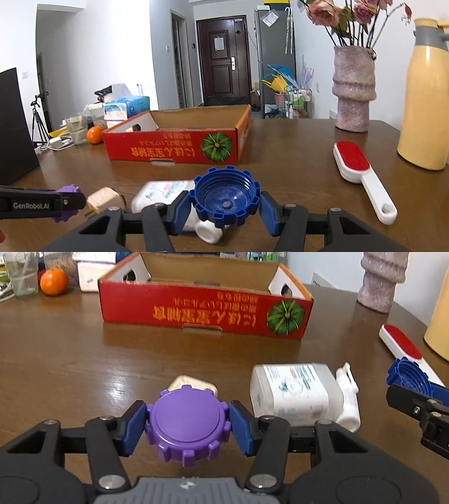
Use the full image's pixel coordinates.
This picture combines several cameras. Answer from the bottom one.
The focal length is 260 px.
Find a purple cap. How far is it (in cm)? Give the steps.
Location: (188, 425)
Edge pixels: (147, 438), (228, 411)
Apparent span = √((228 - 147)² + (438 - 411)²) = 85 px
Physical span ≈ 4.7 cm
Distance = focal length · physical span / apparent span = 260 · 4.7 / 85 = 14.4 cm
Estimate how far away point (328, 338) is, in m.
0.401
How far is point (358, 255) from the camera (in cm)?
100.2
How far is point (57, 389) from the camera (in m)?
0.264
